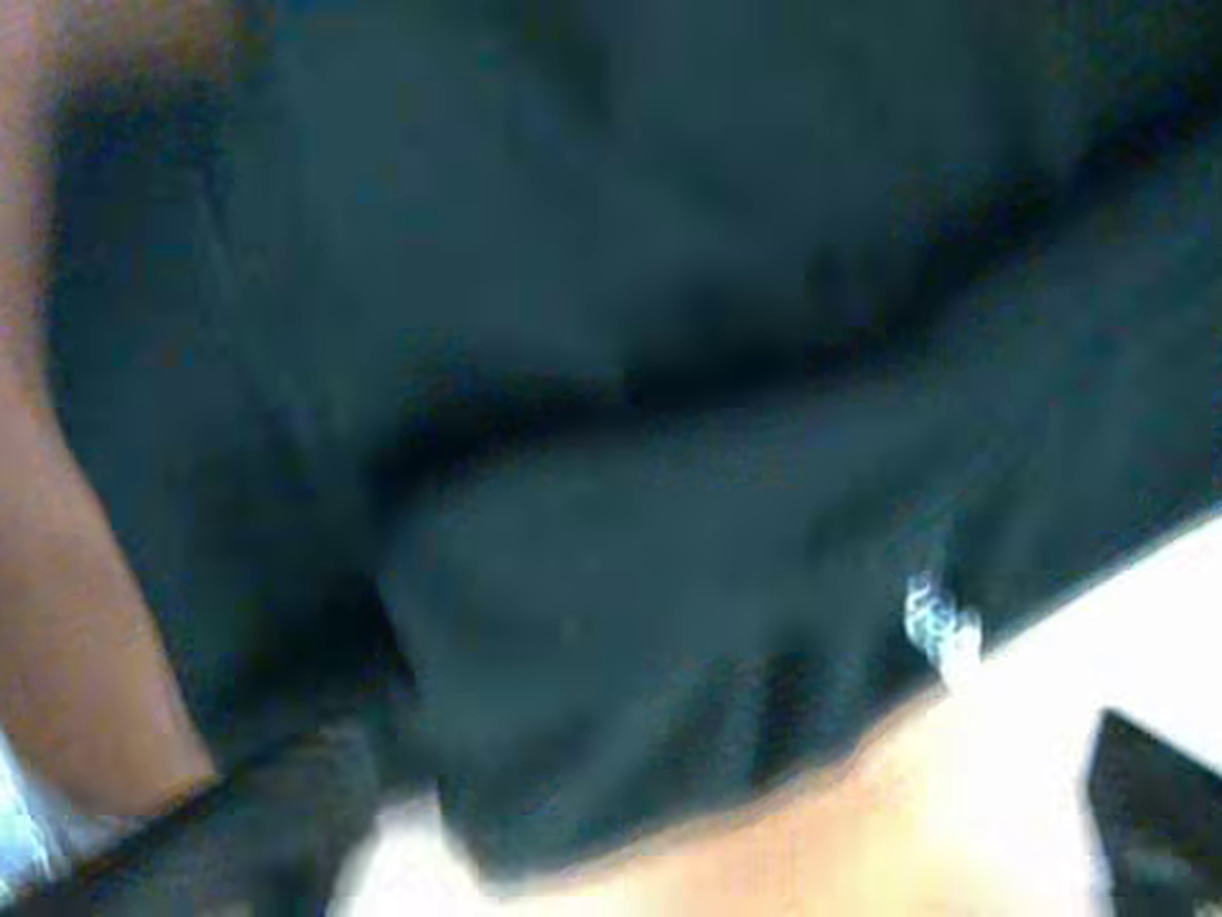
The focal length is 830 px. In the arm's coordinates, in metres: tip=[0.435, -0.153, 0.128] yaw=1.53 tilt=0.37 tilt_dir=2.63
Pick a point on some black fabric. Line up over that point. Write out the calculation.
Black fabric: at (625, 322)
Spot straight below the gripper: (638, 518)
Gap right in the image ≈ -0.002 m
Gap up in the image ≈ 0.053 m
Image right, in the arm's axes = (cos(yaw), sin(yaw)) = (cos(1.53), sin(1.53)) = (0.041, 0.999)
Image up, in the arm's axes = (-sin(yaw), cos(yaw)) = (-0.999, 0.041)
Move = gap right * image right + gap up * image up = -0.002 * (0.041, 0.999) + 0.053 * (-0.999, 0.041) = (-0.053, 0.000) m
Target = tip + move = (0.435, -0.153) + (-0.053, 0.000) = (0.382, -0.153) m
Length of the move = sqrt((-0.053)^2 + 0.000^2) = 0.053 m
Lined up to begin with (within 0.02 m)? 0.053 >= 0.02, so no
